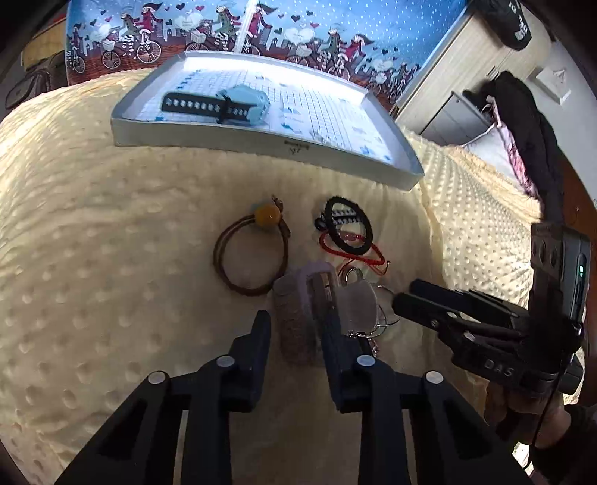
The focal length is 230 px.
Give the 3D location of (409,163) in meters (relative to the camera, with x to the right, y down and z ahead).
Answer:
(0.151, -0.127, 0.256)

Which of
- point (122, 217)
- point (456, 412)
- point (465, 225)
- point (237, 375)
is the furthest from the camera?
point (465, 225)

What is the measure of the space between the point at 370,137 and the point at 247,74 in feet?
0.719

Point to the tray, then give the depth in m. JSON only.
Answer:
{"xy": [261, 138], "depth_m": 0.177}

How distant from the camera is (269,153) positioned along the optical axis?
0.196m

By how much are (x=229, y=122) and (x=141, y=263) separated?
0.133 m

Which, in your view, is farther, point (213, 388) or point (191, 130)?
point (191, 130)

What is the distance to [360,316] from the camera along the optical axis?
135mm

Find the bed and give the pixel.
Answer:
(93, 261)

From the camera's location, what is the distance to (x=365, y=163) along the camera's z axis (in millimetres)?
212

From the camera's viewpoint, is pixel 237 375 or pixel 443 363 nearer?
pixel 237 375

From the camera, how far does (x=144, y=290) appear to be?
11.1 cm

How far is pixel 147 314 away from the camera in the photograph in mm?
106

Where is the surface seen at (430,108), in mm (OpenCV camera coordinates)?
(736, -820, 878)

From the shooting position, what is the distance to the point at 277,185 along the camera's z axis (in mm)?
189

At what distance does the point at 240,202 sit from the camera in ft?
0.555

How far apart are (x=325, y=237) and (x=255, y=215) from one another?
60 millimetres

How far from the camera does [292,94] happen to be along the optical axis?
0.279 m

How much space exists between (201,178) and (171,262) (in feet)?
0.257
